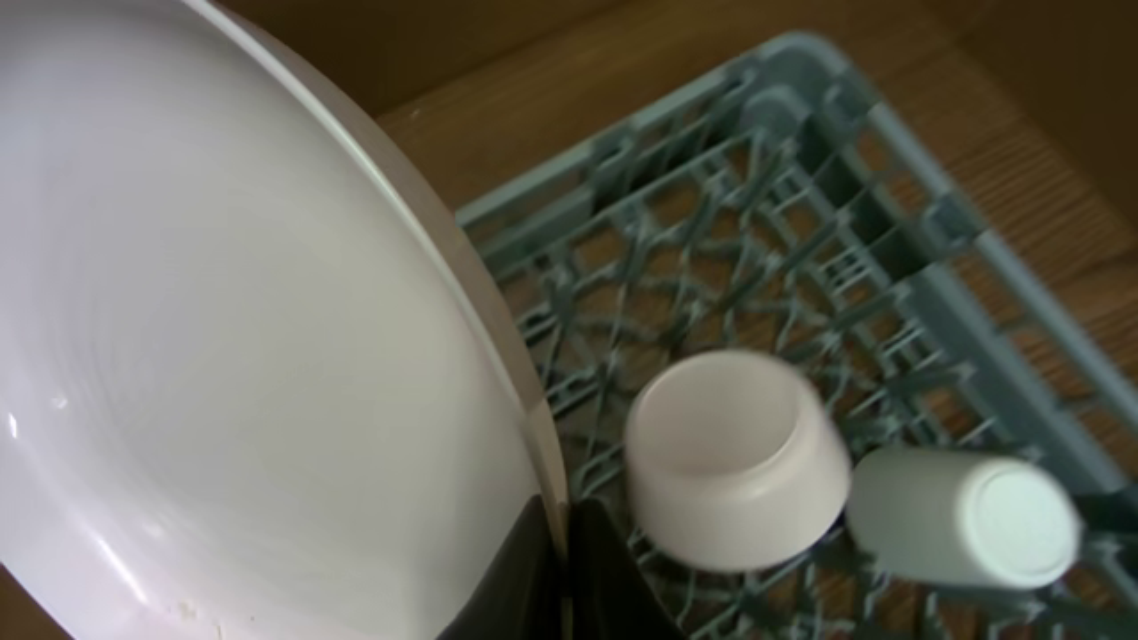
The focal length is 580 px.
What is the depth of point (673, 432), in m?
0.29
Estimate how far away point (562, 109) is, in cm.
44.4
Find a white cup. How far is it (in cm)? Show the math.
Position in the image: (737, 459)
Edge pixels: (676, 364), (781, 560)
Apparent size = √((781 − 676)² + (560 − 364)²) = 222 px
Actual size ≈ 10.6 cm
Distance from the camera = focal length × actual size / apparent size = 580 × 10.6 / 222 = 27.7 cm
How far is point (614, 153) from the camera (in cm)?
34.7
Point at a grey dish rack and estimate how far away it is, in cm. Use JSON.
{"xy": [753, 221], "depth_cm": 40.6}
